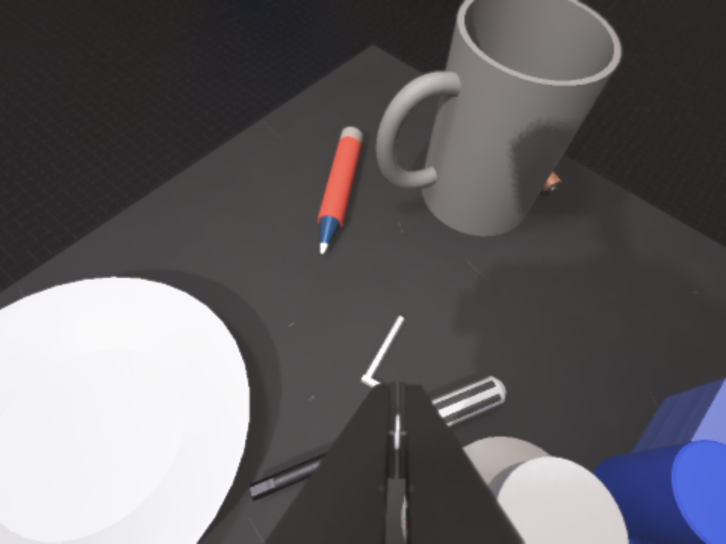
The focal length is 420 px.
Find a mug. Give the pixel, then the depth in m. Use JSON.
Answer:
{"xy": [502, 109], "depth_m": 0.177}

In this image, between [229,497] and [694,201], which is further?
[694,201]

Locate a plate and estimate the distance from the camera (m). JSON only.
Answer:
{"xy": [80, 420], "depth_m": 0.197}

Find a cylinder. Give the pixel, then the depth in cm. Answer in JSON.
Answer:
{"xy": [690, 496], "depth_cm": 13.4}

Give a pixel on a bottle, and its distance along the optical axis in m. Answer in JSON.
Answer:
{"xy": [545, 494], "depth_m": 0.092}

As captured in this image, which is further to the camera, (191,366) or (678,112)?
(678,112)

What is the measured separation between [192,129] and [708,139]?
183.5cm

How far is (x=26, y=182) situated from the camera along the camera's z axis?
1.272 m

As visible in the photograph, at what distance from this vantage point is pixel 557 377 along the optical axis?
213 millimetres

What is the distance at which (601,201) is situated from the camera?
27.2 centimetres

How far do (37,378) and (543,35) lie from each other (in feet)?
0.977

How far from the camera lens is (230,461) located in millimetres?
176

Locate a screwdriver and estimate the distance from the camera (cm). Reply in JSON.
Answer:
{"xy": [446, 404], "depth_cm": 19.1}

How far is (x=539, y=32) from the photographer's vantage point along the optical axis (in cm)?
21.1

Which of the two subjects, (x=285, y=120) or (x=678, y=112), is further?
(x=678, y=112)

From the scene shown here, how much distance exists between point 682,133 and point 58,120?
7.046 feet

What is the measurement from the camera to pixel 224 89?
149.3 cm

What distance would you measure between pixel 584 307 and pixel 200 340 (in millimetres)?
207

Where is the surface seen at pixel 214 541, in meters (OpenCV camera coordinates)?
(-0.061, 0.111, 0.178)

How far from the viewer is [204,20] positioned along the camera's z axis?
5.522ft

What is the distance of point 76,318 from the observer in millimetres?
212

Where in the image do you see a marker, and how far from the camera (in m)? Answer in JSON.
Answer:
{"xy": [339, 185], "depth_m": 0.253}

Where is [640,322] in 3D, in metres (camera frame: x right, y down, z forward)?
(0.160, 0.029, 0.229)
